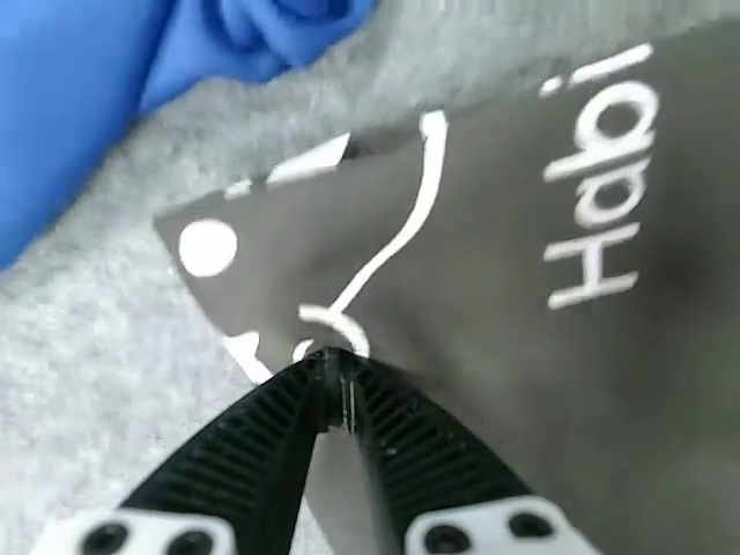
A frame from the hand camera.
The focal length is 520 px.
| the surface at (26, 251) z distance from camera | 13.5 centimetres |
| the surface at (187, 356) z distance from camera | 14.6 centimetres |
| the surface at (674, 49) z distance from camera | 11.3 centimetres |
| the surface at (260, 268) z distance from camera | 13.0 centimetres |
